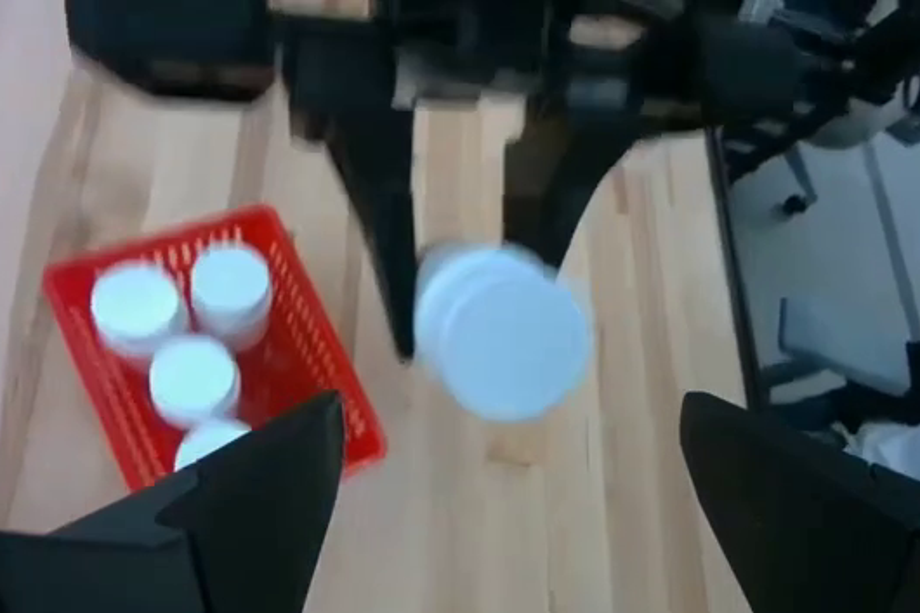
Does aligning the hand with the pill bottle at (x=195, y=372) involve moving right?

No.

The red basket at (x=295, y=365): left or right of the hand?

left

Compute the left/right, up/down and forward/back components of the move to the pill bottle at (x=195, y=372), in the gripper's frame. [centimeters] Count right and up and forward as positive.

-13.2, -5.4, 13.2

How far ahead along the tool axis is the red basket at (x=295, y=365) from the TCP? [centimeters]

21.0

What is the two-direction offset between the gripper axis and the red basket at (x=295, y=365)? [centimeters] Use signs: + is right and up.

-11.2, -8.6

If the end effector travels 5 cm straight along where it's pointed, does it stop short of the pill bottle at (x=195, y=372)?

Yes.

